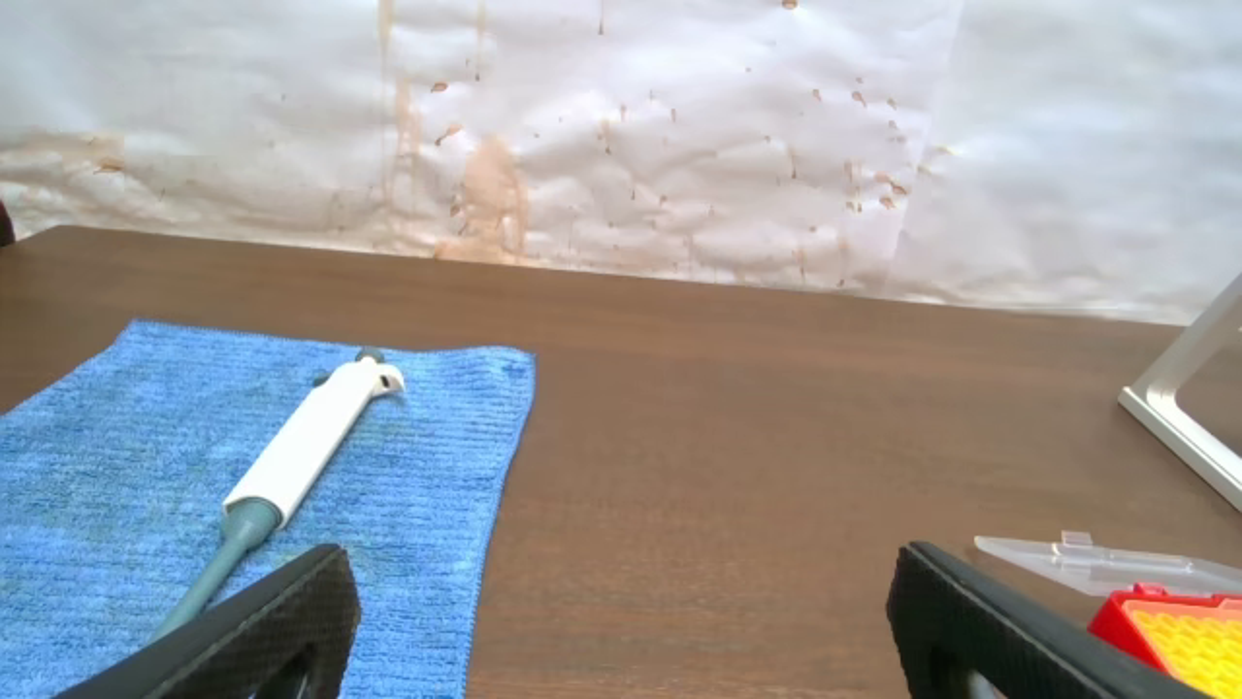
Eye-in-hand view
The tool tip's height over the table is 170 mm.
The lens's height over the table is 250 mm.
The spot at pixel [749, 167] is 111 mm above the table.
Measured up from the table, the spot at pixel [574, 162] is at 99 mm.
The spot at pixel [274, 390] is 0 mm above the table.
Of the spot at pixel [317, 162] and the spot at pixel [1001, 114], the spot at pixel [1001, 114] is higher.
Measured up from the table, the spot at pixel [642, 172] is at 97 mm.
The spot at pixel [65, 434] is 0 mm above the table.
